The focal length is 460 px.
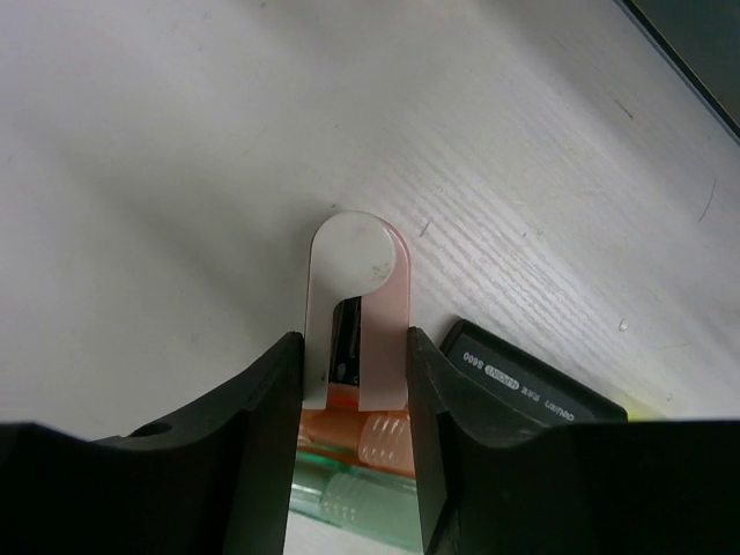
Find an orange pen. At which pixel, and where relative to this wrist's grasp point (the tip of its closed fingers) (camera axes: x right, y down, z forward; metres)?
(370, 434), offset (0.005, 0.035, 0.011)

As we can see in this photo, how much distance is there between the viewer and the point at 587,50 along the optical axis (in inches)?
6.40

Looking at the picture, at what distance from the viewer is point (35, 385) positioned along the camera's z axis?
0.158 meters

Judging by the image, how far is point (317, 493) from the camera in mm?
161

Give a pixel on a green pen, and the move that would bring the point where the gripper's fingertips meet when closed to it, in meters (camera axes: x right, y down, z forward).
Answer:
(359,503), offset (0.000, 0.060, 0.013)

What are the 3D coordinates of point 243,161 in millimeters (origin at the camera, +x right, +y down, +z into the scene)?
(-44, -41, 156)

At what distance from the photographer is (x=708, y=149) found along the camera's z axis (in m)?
0.172

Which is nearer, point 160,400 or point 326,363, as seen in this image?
point 326,363

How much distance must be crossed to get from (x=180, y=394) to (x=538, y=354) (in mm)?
134

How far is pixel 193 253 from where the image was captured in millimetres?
158

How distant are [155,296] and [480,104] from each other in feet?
0.436

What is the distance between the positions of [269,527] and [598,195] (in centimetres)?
15.5

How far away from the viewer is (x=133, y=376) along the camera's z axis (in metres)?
0.161

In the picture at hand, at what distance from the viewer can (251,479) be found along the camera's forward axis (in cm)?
7.9

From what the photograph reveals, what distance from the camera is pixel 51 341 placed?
0.516 feet

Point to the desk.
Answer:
(174, 139)

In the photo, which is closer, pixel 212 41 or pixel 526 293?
pixel 212 41

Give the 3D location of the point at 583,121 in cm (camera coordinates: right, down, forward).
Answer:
(7.7, -5.8, 16.6)

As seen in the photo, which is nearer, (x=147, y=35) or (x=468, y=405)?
(x=468, y=405)

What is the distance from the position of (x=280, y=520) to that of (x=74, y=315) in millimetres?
107
